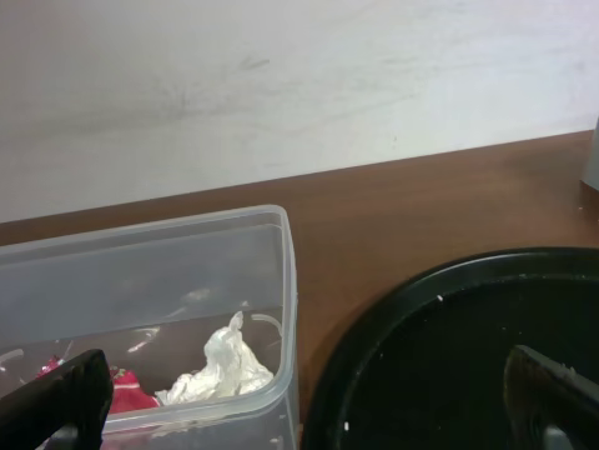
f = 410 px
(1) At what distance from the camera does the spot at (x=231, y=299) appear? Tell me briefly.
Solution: It's roughly 0.365 m from the lens.
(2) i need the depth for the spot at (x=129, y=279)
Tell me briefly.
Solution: Close to 0.354 m.
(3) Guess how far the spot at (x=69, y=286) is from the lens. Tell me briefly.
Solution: Around 0.356 m.
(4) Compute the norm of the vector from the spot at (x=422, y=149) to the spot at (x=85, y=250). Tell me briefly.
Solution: approx 0.476 m
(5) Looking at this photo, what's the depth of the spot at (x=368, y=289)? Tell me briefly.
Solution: About 0.371 m.
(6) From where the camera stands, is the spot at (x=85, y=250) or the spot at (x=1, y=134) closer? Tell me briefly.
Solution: Should be the spot at (x=85, y=250).
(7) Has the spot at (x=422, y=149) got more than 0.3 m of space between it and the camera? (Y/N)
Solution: Y
